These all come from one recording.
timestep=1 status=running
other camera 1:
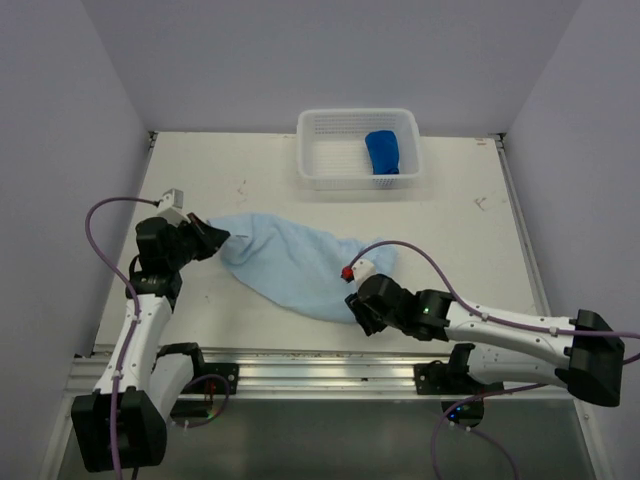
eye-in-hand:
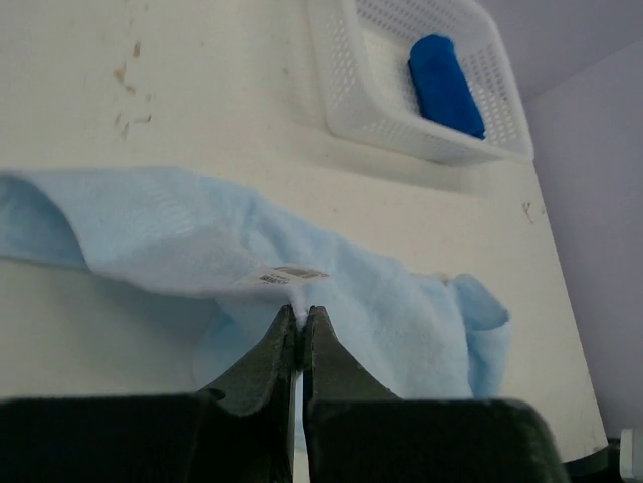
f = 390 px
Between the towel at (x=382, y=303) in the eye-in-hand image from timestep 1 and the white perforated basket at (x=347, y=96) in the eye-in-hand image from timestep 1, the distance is twenty-two centimetres.
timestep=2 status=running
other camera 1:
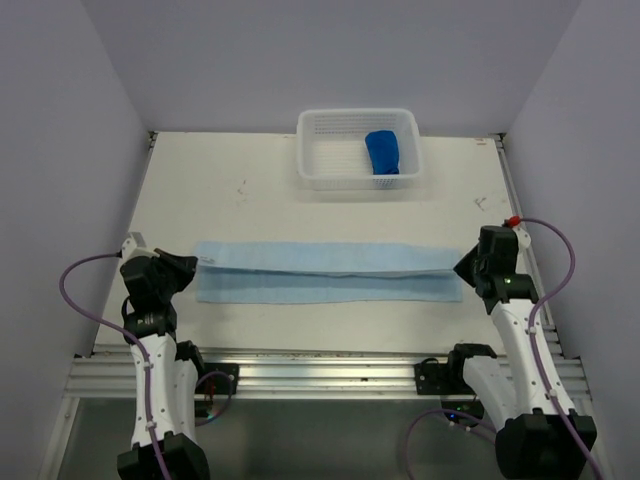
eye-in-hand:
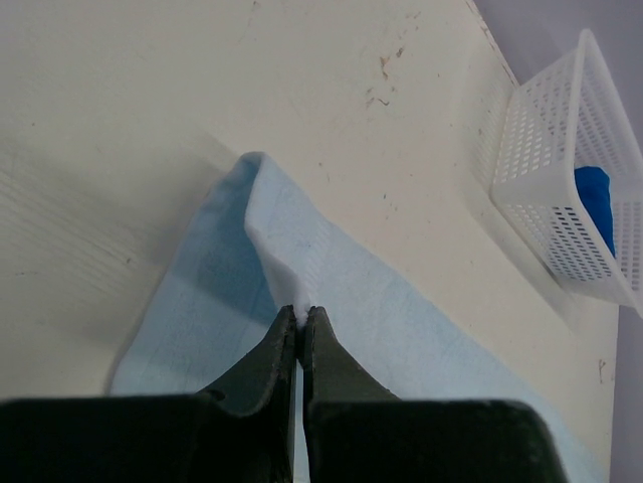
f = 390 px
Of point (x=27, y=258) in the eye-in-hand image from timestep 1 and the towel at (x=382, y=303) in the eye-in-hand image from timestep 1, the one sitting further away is the towel at (x=382, y=303) in the eye-in-hand image from timestep 1.
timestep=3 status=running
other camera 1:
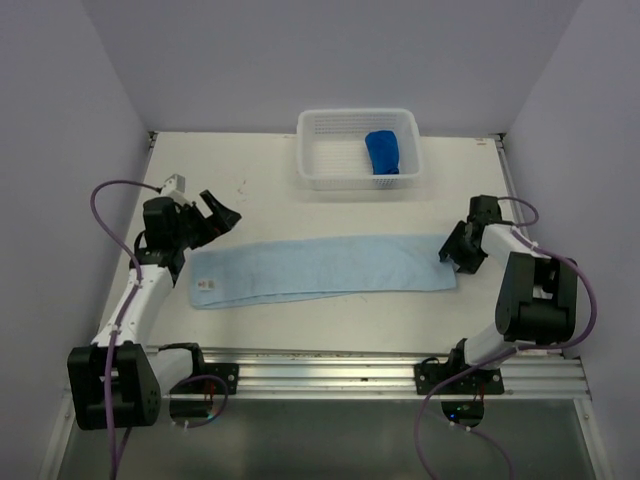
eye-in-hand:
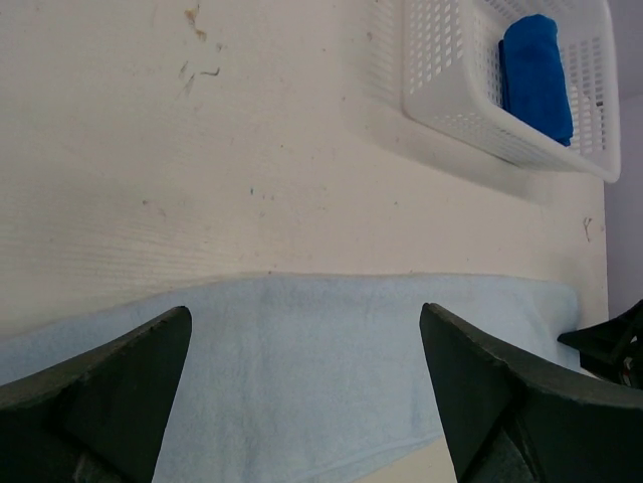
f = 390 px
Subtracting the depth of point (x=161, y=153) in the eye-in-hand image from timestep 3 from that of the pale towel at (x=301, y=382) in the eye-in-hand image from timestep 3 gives five centimetres.
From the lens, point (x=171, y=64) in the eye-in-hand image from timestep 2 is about twenty-four centimetres away.
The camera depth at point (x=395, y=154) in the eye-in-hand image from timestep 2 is thirty-seven centimetres.
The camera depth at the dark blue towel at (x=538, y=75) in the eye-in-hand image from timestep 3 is forty-eight centimetres.
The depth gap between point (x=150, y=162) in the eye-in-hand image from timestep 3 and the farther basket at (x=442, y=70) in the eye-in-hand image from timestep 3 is nine centimetres.
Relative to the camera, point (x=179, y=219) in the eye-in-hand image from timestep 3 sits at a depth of twenty-six centimetres.
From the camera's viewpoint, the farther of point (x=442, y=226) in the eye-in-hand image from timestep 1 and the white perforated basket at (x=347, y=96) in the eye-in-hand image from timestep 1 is point (x=442, y=226) in the eye-in-hand image from timestep 1.
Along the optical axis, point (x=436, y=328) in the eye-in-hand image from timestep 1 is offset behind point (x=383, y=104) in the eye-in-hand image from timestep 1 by six centimetres.
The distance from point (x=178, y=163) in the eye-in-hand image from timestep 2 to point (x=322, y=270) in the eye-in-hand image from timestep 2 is thirteen centimetres.
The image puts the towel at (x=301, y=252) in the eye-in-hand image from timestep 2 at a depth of twenty-nine centimetres.
